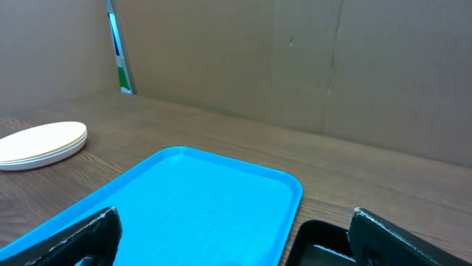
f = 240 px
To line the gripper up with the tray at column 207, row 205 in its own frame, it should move 4.3 centimetres left and 19.0 centimetres down.
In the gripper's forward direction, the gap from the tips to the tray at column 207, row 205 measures 22.2 centimetres.
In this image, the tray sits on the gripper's left.
